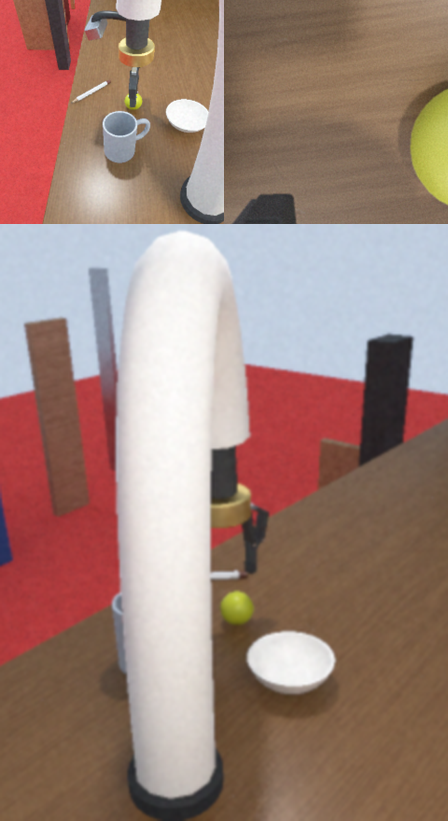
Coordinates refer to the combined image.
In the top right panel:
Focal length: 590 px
Query: What is the distance between the camera and point [256, 132]? In cm, please.
Result: 22.6 cm
Query: Taking 9.3 cm as the threshold, is point [417, 85] beyond it from the camera? Answer yes or no.
Result: Yes
Query: Can you tell how far point [363, 26] is from the camera? In cm, please.
Result: 21.0 cm
Query: How far is point [256, 132] to point [363, 26]? In cm, please.
Result: 5.7 cm
Query: In this picture, how far from the camera is point [304, 84]? In cm, please.
Result: 21.9 cm
